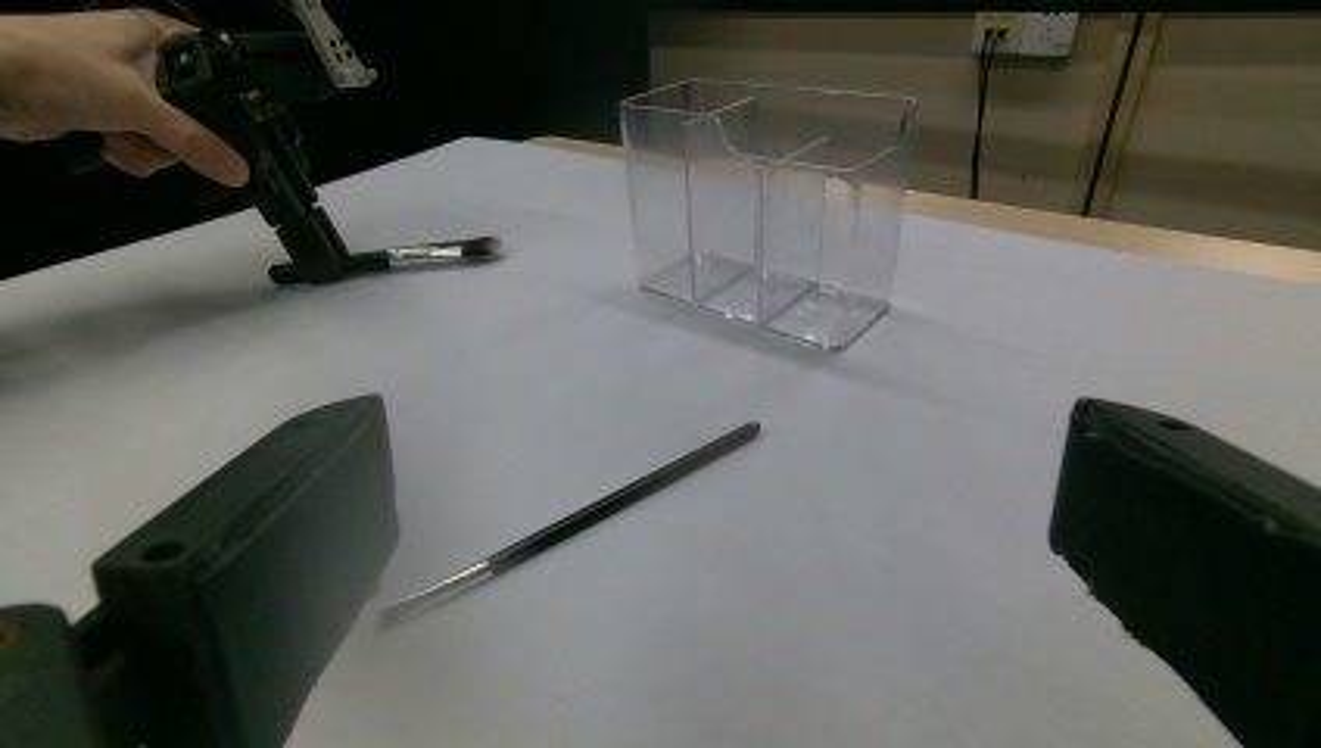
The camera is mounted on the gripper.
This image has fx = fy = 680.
Q1. How broad is the organizer in centimetres? Leave out the unit.
A1. 13.1

